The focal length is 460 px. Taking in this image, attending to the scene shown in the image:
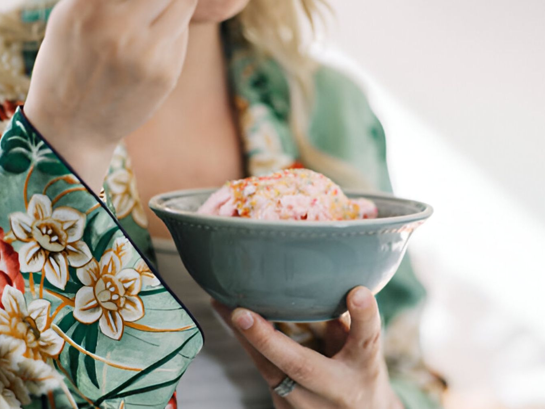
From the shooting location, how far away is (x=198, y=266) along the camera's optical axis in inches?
16.0

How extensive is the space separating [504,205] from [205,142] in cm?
92

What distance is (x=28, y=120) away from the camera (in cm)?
33

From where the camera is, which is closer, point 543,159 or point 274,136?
point 274,136

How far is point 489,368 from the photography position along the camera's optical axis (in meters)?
1.46

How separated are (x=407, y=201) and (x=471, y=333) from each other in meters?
1.17

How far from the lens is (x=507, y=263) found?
1.36m

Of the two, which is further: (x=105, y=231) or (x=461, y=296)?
(x=461, y=296)

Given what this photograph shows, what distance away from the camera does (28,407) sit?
1.20 ft

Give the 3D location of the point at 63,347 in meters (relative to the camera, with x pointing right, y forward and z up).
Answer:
(-0.17, 0.37, -0.11)

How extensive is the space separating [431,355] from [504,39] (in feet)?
3.08

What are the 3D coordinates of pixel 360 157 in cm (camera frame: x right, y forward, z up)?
(17, 89, 9)

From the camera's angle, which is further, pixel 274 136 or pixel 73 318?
pixel 274 136

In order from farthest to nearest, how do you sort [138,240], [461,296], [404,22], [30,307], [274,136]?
[461,296] → [404,22] → [274,136] → [138,240] → [30,307]

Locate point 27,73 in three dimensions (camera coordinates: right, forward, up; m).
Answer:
(-0.35, 0.67, 0.19)

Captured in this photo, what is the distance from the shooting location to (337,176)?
848 millimetres

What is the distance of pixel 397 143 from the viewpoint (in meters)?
1.23

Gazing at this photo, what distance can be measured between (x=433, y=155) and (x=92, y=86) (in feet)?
3.55

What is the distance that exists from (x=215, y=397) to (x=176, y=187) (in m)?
0.33

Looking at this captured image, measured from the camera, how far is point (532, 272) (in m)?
1.37

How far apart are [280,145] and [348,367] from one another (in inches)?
15.9

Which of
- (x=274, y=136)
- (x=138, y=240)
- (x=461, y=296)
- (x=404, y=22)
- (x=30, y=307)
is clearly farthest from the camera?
(x=461, y=296)

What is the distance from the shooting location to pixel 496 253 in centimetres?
134
